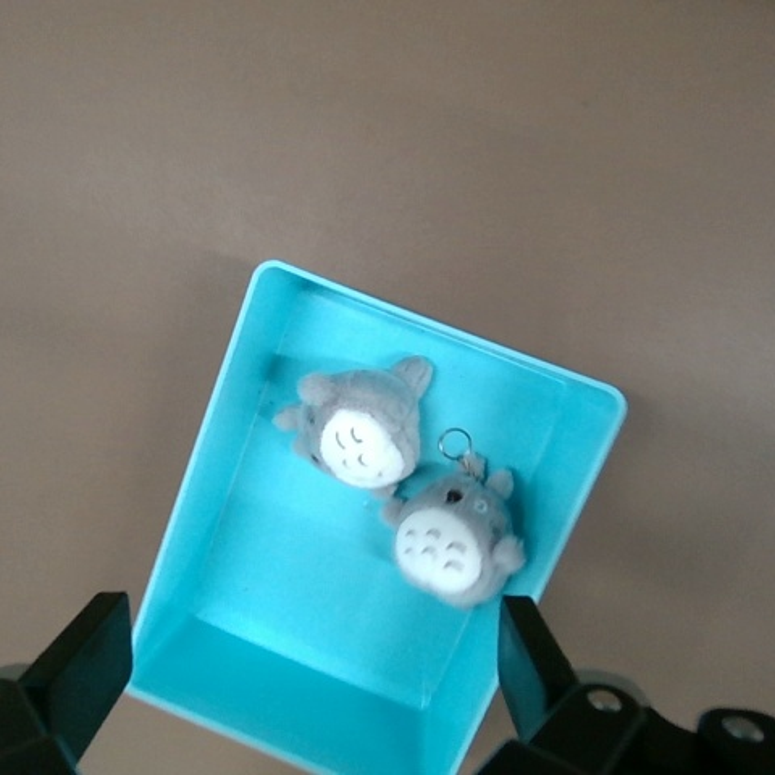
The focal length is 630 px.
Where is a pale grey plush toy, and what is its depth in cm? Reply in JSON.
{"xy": [354, 420], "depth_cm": 42.0}
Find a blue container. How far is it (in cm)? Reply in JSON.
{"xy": [281, 636], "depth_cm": 53.3}
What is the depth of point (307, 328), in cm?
49.3
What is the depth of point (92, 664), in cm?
13.0
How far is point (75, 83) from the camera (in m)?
0.49
